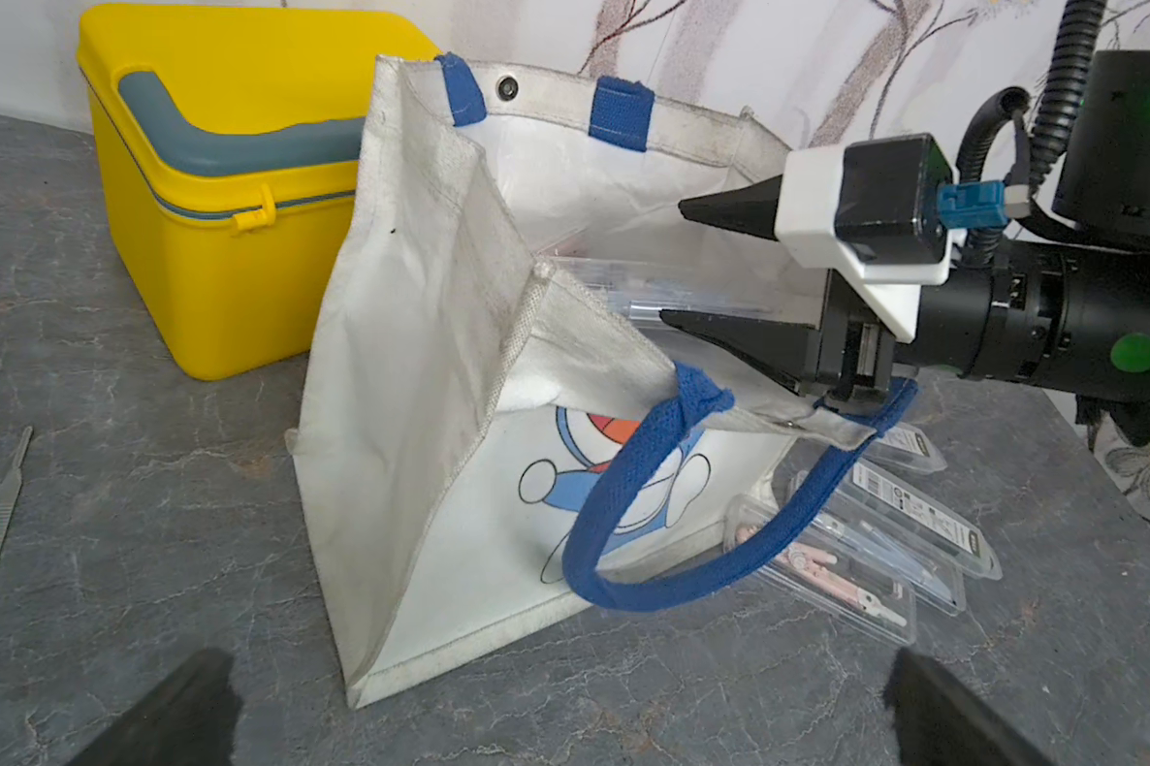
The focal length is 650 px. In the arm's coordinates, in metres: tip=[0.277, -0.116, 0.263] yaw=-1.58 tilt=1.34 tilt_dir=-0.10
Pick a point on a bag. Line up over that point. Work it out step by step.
Bag: pixel (422, 395)
Going straight down, the gripper lands: below the picture
Offset right in the picture: about -0.017 m
Offset up in the picture: about 0.145 m
Picture right, in the arm's axes = (cos(yaw), sin(yaw)) = (cos(-1.58), sin(-1.58)) = (-0.009, -1.000)
Picture up, in the arm's axes = (-sin(yaw), cos(yaw)) = (1.000, -0.009)
Move = offset right * picture right + offset up * picture up = -0.017 * (-0.009, -1.000) + 0.145 * (1.000, -0.009) = (0.145, 0.016) m
New position = tip + move = (0.277, -0.116) + (0.145, 0.016) = (0.422, -0.100) m
Length of the move = sqrt(0.145^2 + 0.016^2) = 0.146 m
Lined up to begin with (within 0.02 m)? 0.146 >= 0.02, so no
